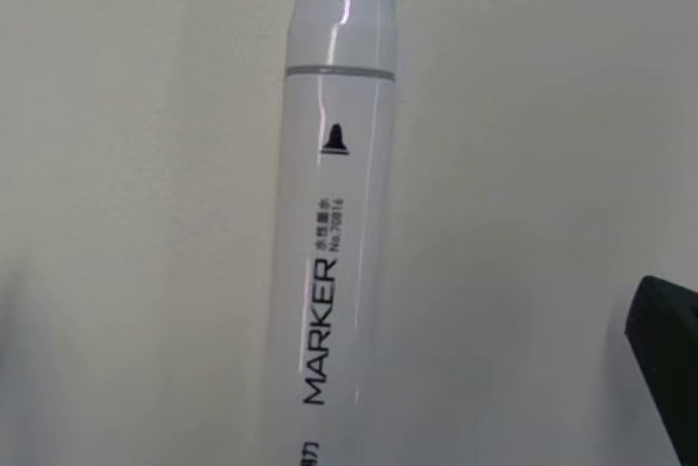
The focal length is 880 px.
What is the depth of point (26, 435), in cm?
14.7
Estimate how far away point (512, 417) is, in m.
0.140
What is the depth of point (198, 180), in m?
0.140
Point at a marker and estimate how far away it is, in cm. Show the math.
Pixel: (336, 125)
Opposite edges: (269, 321), (372, 329)
Span in pixels = sqrt((372 - 269)^2 + (329 - 321)^2) = 103 px
Real span: about 1.5 cm
Distance from the camera = focal length * real span / span in pixels = 880 * 1.5 / 103 = 12.8 cm
